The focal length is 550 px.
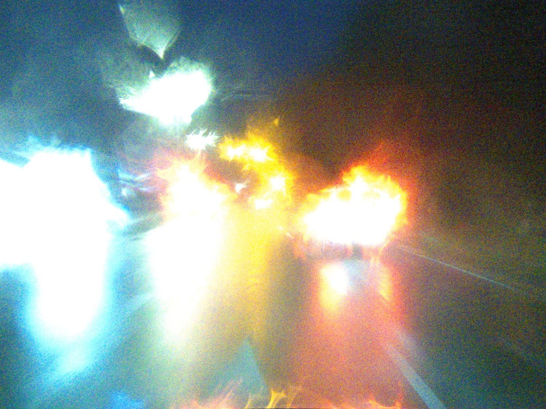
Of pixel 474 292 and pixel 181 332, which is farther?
pixel 474 292

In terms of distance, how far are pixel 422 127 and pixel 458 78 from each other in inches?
234

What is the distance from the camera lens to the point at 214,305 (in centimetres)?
794

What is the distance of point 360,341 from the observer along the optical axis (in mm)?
6195

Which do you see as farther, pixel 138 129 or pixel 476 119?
pixel 476 119

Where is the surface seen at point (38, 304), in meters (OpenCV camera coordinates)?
(-3.47, 1.41, 8.23)

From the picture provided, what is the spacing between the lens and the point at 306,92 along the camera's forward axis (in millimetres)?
64098

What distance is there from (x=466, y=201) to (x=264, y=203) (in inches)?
1359

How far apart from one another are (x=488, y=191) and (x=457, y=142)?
13980mm

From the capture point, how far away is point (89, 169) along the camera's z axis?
21.3 meters

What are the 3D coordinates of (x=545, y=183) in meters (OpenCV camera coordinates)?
(7.67, -0.56, 15.38)

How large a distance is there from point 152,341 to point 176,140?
48.9 meters

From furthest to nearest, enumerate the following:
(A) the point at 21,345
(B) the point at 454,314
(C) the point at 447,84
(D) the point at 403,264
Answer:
(C) the point at 447,84
(D) the point at 403,264
(B) the point at 454,314
(A) the point at 21,345

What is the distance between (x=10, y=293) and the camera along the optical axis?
903 centimetres

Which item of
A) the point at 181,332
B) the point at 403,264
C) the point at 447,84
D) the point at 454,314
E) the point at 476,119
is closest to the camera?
the point at 181,332

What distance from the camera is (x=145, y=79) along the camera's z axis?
21.4 m

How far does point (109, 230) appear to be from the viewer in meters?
21.5

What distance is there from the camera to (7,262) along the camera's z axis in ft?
44.7

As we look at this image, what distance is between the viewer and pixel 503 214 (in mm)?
13274

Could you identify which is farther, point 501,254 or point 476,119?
point 476,119

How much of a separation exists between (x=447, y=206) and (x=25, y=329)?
1336 centimetres

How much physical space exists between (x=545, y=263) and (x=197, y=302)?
7162 mm

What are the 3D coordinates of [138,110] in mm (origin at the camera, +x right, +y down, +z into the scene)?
(-5204, -3488, 21449)
